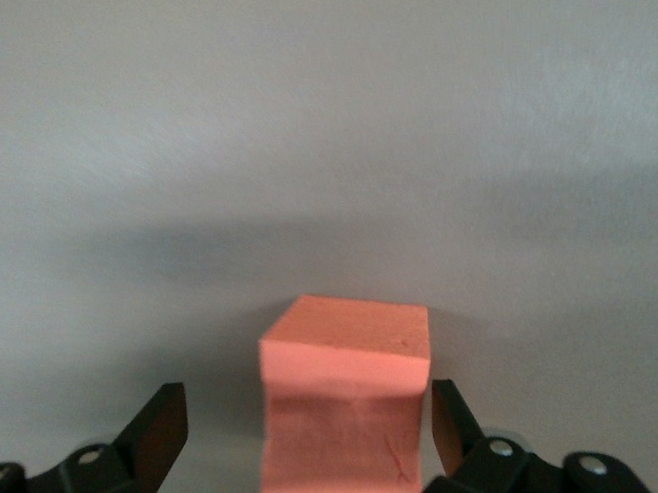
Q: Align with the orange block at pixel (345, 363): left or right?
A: Right
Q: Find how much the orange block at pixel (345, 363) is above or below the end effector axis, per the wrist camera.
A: Up: 19 millimetres
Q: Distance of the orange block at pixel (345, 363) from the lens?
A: 141 millimetres
